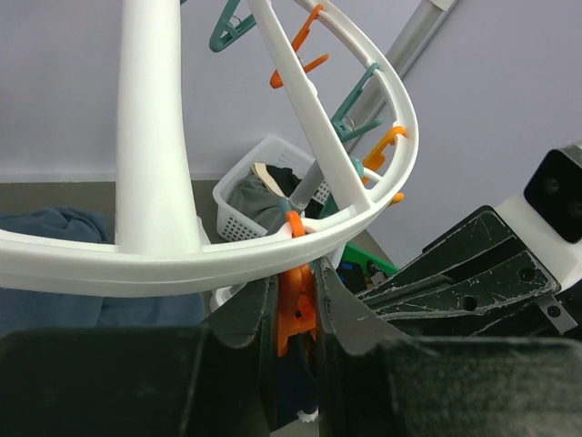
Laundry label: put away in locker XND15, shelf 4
What is the distance between the surface at (456, 171) and the orange clip at (296, 310), measured point to point, in meters? Tell me briefly.
Roughly 0.825 metres in a straight line.

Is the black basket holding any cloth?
The basket is white, not black, and it does hold dark cloth items.

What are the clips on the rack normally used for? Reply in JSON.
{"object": "clips", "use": "holding laundry while it dries"}

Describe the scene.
A curved white plastic rack with orange and teal clips hangs close to the camera, and dark gripper fingers are around an orange clip. Another black gripper reaches in from the right. Behind them are dark blue fabric, a basket holding dark cloth items, and a plain pale wall.

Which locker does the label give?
The label gives locker XND15.

Guess how far the surface at (502, 421) is from the lens. Answer in meters. Tell me briefly.
Roughly 0.028 metres from the viewpoint.

